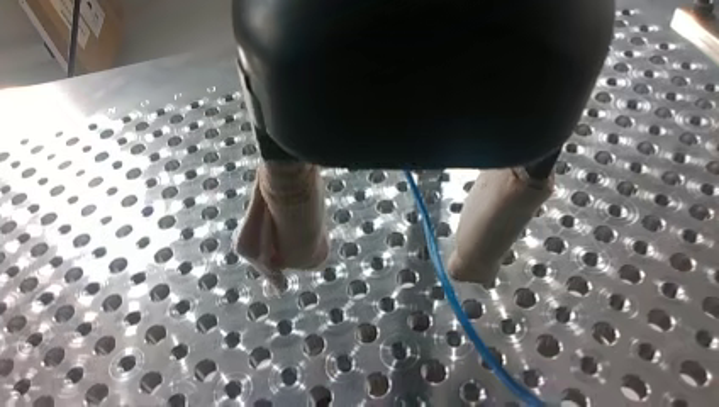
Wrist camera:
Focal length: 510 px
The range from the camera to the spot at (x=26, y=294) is 22.2 cm.
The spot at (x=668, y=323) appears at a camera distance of 17.8 cm.
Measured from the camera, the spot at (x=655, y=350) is 17.2 cm away.
